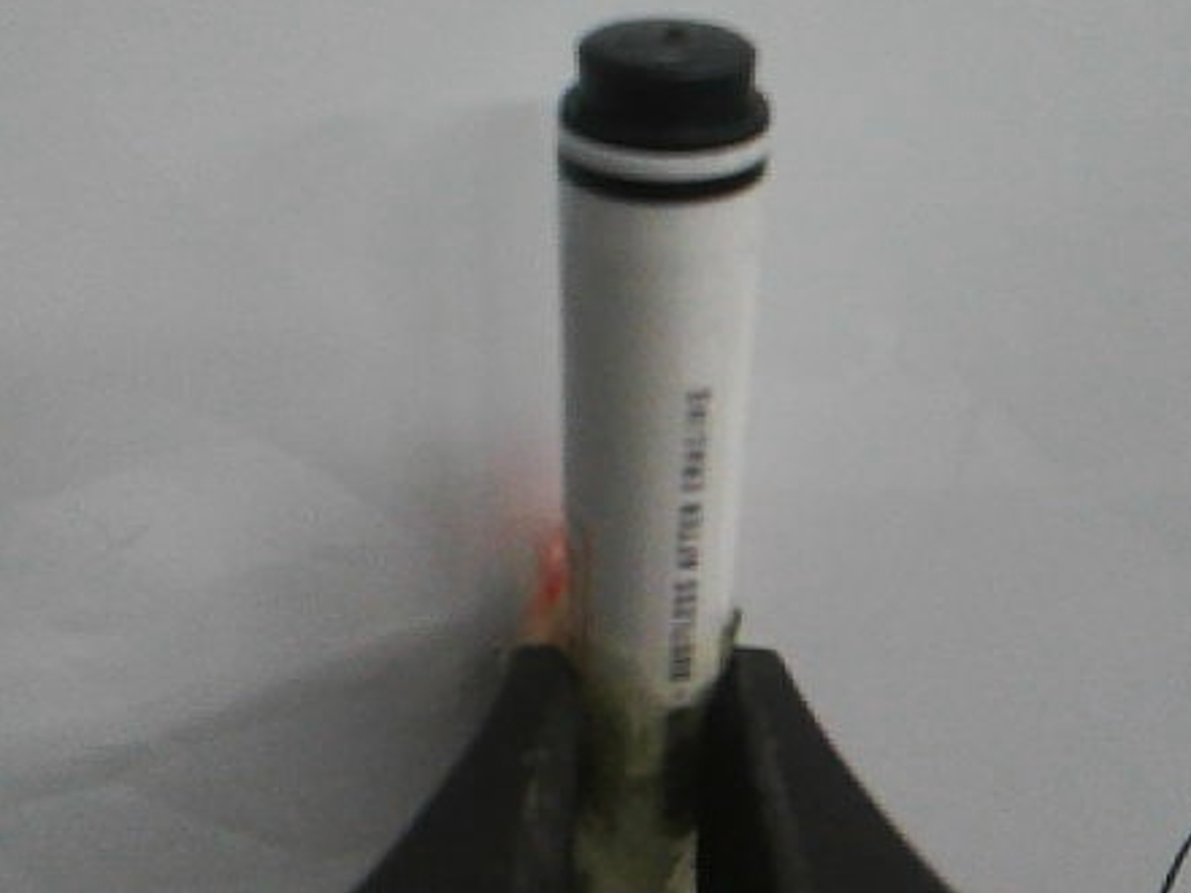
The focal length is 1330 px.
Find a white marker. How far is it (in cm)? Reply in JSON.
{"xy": [661, 147], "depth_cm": 8.2}
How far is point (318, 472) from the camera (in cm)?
13.5
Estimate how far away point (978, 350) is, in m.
0.160
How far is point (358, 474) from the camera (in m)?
0.136
